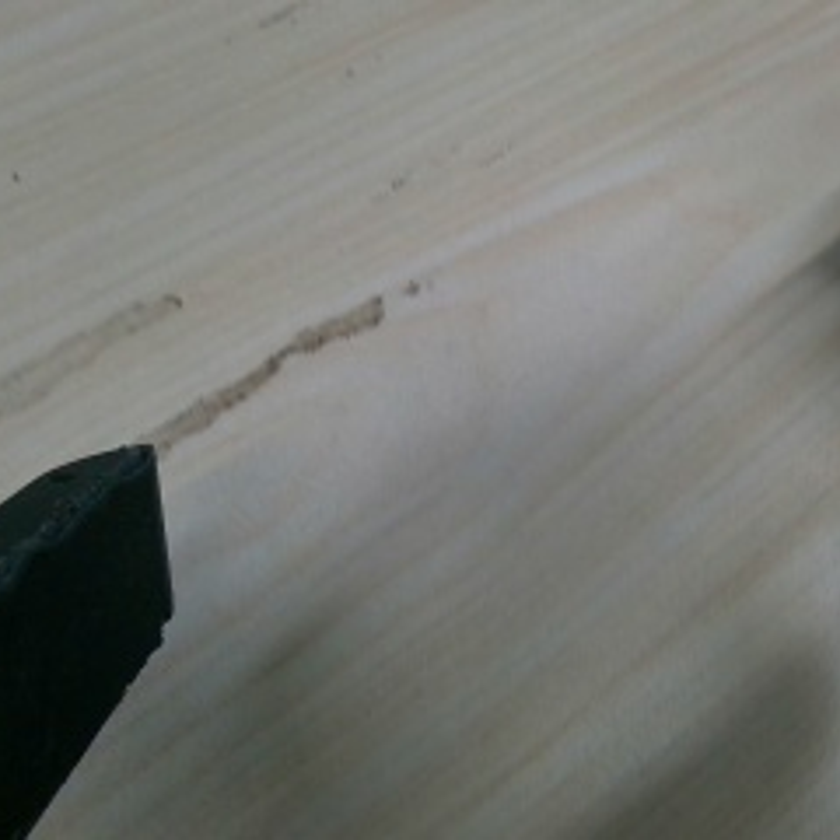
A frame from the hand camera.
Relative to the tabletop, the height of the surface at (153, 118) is 0.0in.
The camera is 4.7in above the tabletop.
